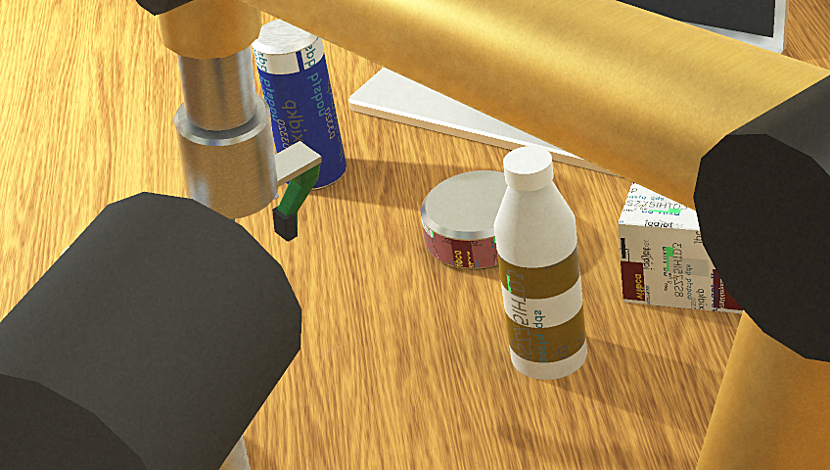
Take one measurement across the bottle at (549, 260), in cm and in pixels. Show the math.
True size: about 5.1 cm
Opposite edges: (499, 266), (579, 258)
Apparent size = sqrt((579 - 499)^2 + (266 - 258)^2) = 80 px
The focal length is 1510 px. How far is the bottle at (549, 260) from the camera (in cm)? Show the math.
Depth = focal length * true size / apparent size = 1510 * 5.1 / 80 = 96.3 cm
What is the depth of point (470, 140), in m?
1.245
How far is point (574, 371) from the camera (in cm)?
100.4
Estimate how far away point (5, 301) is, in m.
1.155
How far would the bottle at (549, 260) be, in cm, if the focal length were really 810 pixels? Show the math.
Depth = focal length * true size / apparent size = 810 * 5.1 / 80 = 51.6 cm
